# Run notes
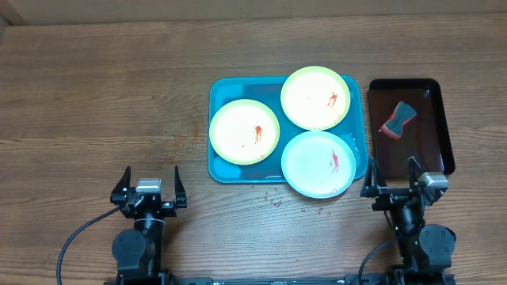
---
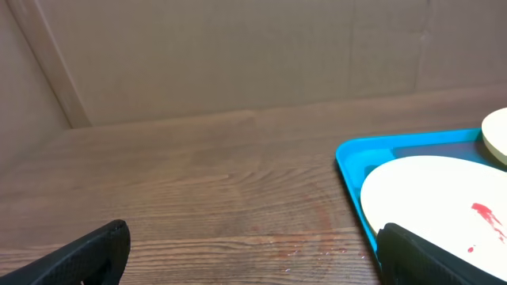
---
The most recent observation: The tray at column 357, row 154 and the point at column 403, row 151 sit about 7.0 cm from each other.
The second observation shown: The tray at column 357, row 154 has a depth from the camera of 40.3 cm.
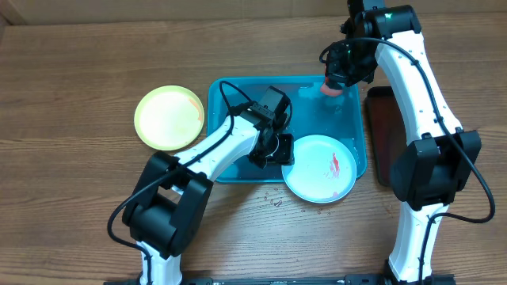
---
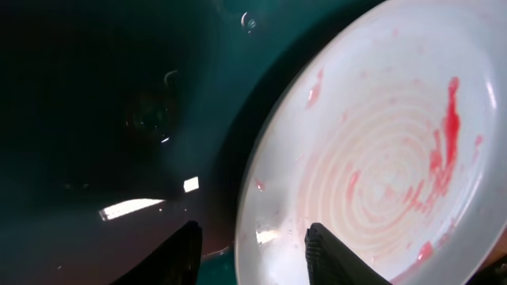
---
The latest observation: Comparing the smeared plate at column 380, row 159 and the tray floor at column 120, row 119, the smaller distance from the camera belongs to the tray floor.
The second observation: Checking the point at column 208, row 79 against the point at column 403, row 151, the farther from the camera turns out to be the point at column 208, row 79.
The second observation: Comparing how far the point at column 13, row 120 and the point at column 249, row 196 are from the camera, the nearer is the point at column 249, row 196.
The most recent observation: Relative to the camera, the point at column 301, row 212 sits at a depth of 13.0 cm.
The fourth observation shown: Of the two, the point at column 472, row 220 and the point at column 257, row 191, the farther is the point at column 472, row 220.
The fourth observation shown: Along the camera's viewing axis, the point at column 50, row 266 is 9.7 cm out.
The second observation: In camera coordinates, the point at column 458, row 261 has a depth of 6.5 cm.
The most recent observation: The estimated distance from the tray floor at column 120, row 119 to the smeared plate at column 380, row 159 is 12.7 cm.
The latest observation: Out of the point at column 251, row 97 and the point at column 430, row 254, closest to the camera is the point at column 251, row 97.
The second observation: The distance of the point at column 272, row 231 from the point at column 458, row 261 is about 25.1 cm.
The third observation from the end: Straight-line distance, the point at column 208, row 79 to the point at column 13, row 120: 42.5 cm.
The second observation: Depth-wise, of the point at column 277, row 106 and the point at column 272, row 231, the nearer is the point at column 272, row 231.
